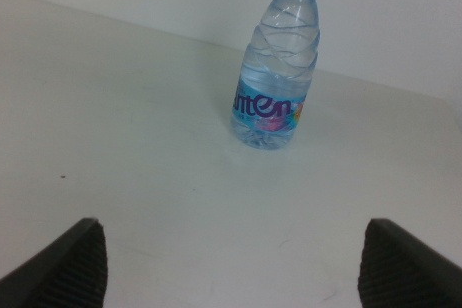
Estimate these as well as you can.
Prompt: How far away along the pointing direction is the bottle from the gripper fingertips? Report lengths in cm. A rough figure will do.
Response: 28 cm

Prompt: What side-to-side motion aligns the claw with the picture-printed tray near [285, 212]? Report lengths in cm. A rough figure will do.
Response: not visible

